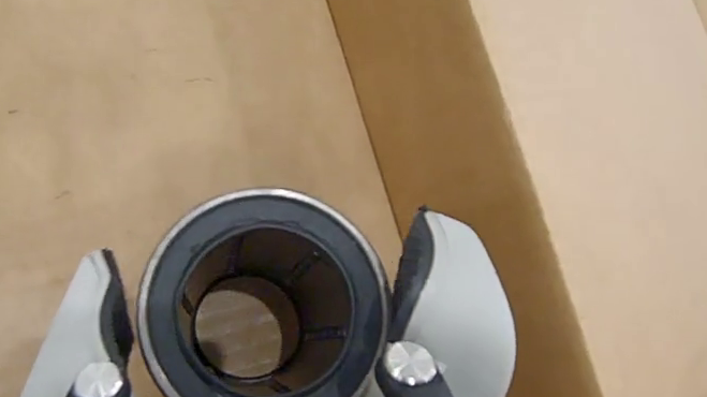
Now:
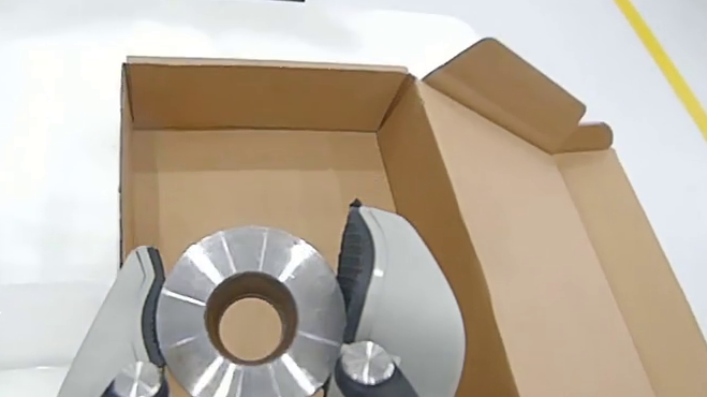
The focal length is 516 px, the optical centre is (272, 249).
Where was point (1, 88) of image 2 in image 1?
out of view
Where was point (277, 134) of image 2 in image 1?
out of view
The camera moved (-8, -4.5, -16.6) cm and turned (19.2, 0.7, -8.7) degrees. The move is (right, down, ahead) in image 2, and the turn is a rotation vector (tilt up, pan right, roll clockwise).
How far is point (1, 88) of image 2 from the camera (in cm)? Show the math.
Same point in image 1: out of view, so can't triangulate
Depth by eye ≈ 40.3 cm
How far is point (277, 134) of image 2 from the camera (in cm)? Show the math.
Same point in image 1: out of view, so can't triangulate
Depth by eye ≈ 42.1 cm
